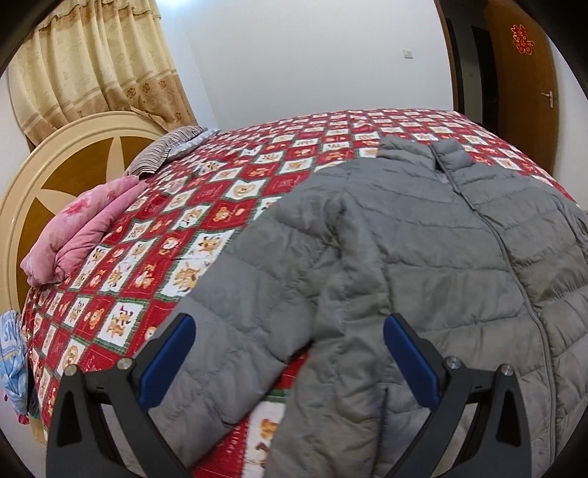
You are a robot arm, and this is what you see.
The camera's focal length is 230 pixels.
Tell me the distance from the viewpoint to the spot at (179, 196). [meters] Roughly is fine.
0.53 m
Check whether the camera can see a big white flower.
no
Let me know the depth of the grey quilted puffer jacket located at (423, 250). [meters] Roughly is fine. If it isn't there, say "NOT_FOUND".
0.17 m
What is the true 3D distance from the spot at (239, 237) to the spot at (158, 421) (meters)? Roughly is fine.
0.23 m
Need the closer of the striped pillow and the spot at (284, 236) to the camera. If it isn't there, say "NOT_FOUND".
the spot at (284, 236)
